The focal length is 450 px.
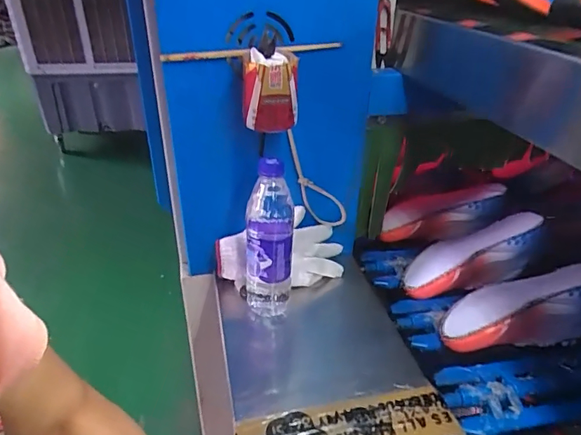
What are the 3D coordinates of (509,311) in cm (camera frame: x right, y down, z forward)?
(30.0, 12.8, 61.9)

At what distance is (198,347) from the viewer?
803mm

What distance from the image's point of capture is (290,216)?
585 mm

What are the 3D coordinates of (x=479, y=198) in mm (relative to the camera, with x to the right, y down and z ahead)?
(350, -34, 837)

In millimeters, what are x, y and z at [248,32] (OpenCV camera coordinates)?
(-54, -241, 588)

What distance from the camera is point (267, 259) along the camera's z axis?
58.5 cm

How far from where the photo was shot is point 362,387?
1.822ft

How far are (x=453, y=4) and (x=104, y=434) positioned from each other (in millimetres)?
676

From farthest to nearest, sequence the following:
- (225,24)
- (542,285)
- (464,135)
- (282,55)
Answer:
(225,24) → (464,135) → (542,285) → (282,55)

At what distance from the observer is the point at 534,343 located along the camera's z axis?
2.044ft

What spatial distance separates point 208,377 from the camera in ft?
2.698

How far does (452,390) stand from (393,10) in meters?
0.508

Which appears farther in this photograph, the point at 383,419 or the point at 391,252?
the point at 391,252

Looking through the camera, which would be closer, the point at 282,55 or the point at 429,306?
the point at 282,55

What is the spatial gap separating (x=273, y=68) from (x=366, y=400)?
398 millimetres

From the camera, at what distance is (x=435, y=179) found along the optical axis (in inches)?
36.31

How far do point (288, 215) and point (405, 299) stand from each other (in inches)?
10.64

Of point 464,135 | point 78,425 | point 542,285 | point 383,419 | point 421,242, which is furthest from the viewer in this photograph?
point 421,242

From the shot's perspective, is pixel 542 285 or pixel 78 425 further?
pixel 542 285

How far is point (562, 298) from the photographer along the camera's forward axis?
2.032ft

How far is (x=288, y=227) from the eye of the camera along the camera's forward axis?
1.955 feet

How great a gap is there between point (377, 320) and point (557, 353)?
0.809 feet

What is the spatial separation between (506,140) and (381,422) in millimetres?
456
